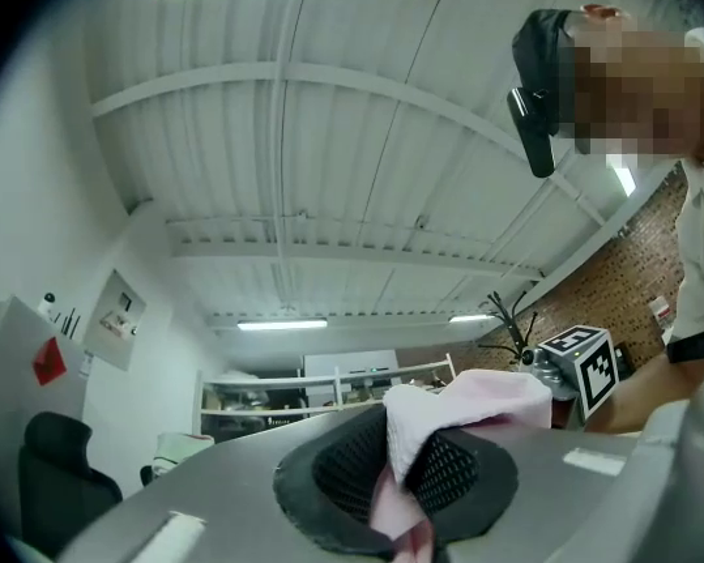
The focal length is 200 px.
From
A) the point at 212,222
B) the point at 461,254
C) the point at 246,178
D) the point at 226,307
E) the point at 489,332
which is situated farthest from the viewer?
the point at 489,332

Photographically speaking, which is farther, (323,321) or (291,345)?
(291,345)

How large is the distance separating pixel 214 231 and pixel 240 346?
230.2cm

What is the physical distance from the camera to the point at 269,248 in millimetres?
1952

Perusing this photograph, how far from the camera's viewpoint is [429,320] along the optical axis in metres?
3.601

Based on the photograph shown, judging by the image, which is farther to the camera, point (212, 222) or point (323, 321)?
point (323, 321)

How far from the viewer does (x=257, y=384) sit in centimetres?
252.1

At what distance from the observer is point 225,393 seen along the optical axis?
2.590 m

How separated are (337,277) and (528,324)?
371.5 cm

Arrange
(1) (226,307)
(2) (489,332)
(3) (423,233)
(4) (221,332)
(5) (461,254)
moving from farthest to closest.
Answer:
1. (2) (489,332)
2. (4) (221,332)
3. (1) (226,307)
4. (5) (461,254)
5. (3) (423,233)

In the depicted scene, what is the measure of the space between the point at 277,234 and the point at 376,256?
40.44 inches

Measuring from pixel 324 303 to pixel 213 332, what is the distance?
6.559ft

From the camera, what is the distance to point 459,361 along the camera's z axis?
4.799 meters

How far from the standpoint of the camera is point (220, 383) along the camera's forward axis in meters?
2.369

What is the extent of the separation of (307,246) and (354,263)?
0.535 m

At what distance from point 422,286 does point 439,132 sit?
2.094 meters

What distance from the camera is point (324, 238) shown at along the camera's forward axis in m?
2.021

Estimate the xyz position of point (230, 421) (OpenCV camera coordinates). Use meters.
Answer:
(-1.905, 2.026, 2.372)

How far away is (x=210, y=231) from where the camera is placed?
5.844 feet

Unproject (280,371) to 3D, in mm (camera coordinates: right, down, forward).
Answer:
(-1581, 1891, 3928)

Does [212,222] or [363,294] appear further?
[363,294]

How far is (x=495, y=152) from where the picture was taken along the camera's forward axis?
1.298 metres

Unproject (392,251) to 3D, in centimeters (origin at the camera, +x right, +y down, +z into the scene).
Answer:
(45.6, -34.8, 221.7)
